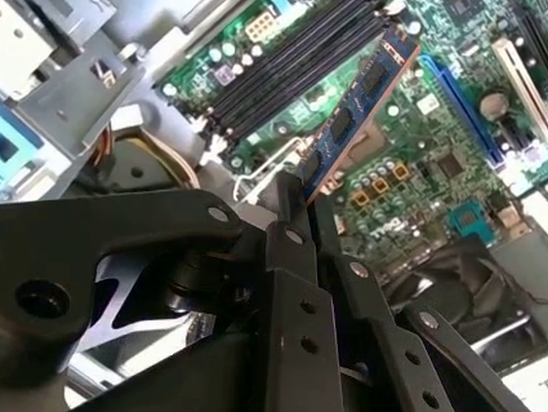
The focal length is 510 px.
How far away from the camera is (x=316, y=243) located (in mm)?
129

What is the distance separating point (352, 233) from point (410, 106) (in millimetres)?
113

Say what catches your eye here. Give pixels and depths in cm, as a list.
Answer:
- ram [360,111]: 14.7 cm

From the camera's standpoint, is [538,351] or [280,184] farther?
[538,351]

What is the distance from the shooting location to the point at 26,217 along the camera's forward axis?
3.21 inches

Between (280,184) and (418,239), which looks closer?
(280,184)

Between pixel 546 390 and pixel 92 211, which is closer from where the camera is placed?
pixel 92 211

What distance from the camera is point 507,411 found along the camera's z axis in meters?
0.093

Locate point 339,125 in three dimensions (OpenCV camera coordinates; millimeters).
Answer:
(19, -24, 152)

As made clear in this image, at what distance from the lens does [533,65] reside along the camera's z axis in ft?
1.128

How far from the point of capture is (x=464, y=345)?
112mm

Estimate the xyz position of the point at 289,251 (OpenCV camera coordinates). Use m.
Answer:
(0.003, 0.010, 0.113)

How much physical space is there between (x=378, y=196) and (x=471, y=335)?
0.138 m

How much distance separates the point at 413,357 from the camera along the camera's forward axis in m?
0.092

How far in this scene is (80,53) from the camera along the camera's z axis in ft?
1.030

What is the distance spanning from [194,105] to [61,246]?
301 mm

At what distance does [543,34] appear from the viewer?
0.344m

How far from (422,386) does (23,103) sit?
0.701ft
